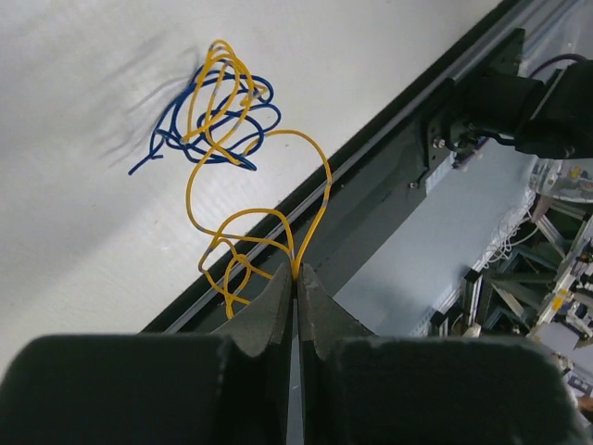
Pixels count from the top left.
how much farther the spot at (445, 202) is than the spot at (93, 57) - 14.2 inches
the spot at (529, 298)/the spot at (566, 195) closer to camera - the spot at (566, 195)
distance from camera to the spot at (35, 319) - 8.1 inches
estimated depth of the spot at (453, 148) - 16.4 inches
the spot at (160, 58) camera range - 7.3 inches
